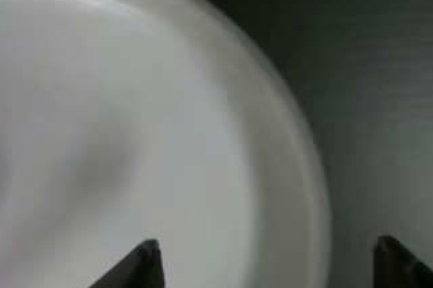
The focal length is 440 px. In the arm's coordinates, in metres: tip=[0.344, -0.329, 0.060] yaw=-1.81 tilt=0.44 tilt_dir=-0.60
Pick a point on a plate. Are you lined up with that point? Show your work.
Plate: at (42, 134)
Where the gripper would land: (239, 194)
Error right in the image ≈ -0.065 m
Error up in the image ≈ 0.022 m
Image right, in the arm's axes = (cos(yaw), sin(yaw)) = (cos(-1.81), sin(-1.81)) = (-0.237, -0.972)
Image up, in the arm's axes = (-sin(yaw), cos(yaw)) = (0.972, -0.237)
Move = error right × image right + error up × image up = -0.065 × (-0.237, -0.972) + 0.022 × (0.972, -0.237) = (0.037, 0.058) m
New position = tip + move = (0.344, -0.329) + (0.037, 0.058) = (0.381, -0.271) m
Distance to move = √(0.037² + 0.058²) = 0.069 m
Lined up (within 0.02 m)? 0.069 ≥ 0.02, so no
